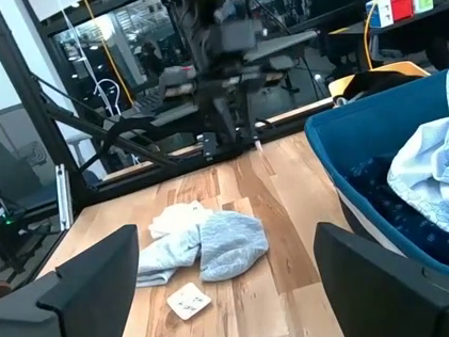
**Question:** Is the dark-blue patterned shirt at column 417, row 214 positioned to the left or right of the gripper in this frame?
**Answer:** right

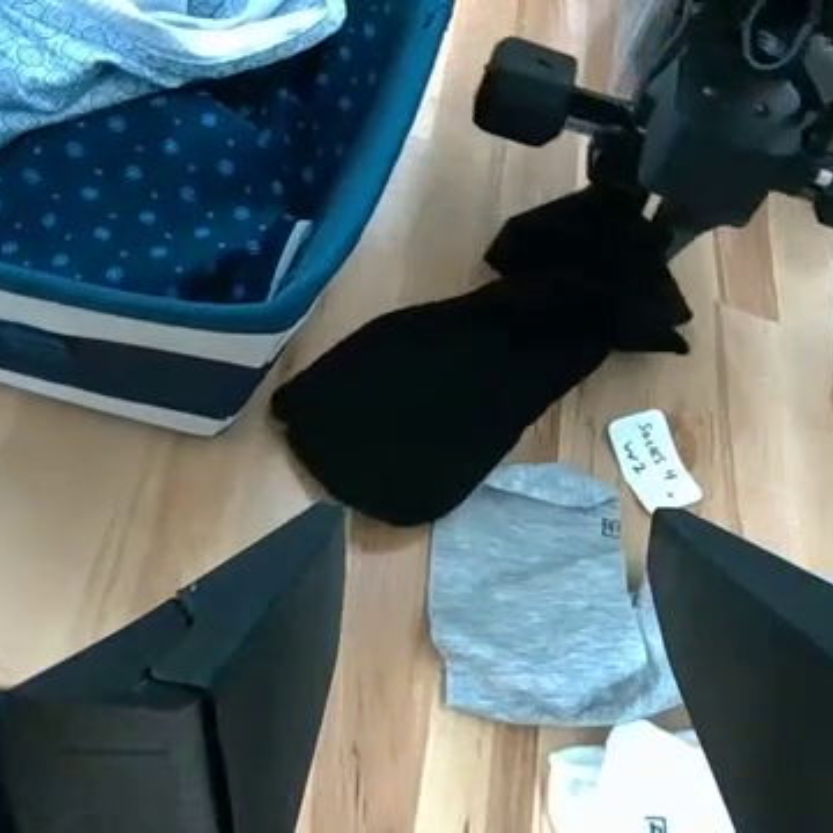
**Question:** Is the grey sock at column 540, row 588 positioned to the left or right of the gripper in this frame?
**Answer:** right

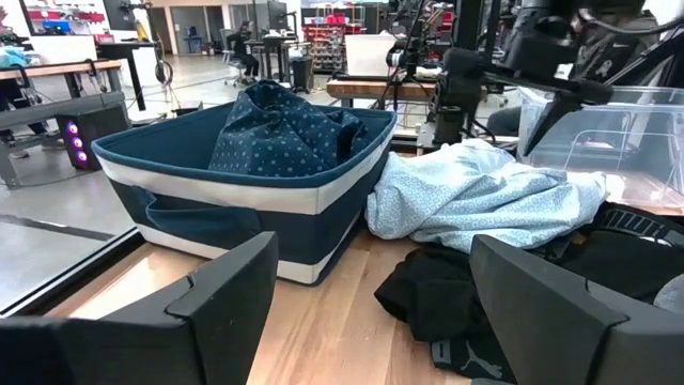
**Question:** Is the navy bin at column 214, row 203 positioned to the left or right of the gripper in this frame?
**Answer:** left

